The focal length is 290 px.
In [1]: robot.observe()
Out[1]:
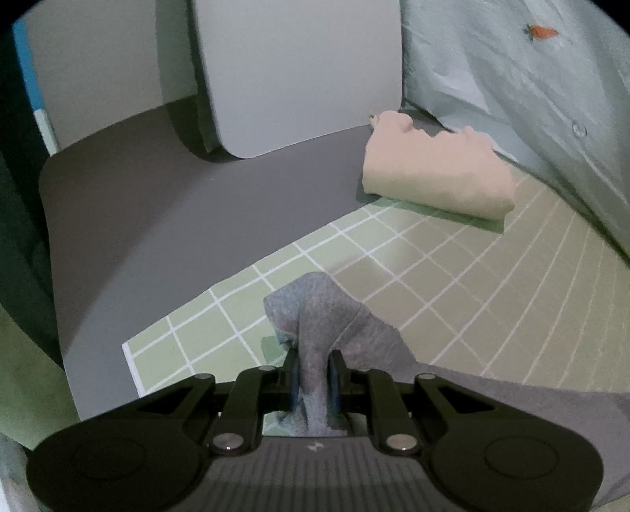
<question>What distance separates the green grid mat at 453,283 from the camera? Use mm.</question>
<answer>Roughly 262 mm.</answer>
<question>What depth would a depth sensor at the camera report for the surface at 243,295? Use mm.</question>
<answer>Roughly 254 mm.</answer>
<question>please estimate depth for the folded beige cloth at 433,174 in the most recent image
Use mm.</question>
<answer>Roughly 290 mm.</answer>
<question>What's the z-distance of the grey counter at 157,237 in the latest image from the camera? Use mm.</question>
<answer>Roughly 298 mm.</answer>
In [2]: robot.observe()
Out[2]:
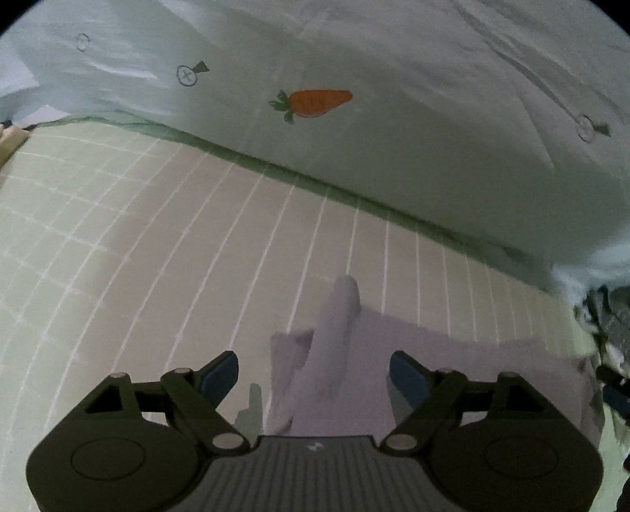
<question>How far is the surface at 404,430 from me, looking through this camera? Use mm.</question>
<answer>Roughly 65 mm.</answer>
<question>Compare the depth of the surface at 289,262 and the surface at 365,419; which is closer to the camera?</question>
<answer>The surface at 365,419.</answer>
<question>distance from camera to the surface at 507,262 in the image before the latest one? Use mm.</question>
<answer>Roughly 281 mm.</answer>
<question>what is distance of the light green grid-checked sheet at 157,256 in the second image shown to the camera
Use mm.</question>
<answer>Roughly 234 mm.</answer>
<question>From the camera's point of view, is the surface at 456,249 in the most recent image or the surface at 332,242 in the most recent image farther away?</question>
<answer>The surface at 456,249 in the most recent image.</answer>
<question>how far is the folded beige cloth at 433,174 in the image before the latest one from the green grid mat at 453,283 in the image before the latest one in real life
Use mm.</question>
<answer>Roughly 124 mm.</answer>
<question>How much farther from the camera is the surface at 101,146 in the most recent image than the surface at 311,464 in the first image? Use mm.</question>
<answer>230 mm.</answer>
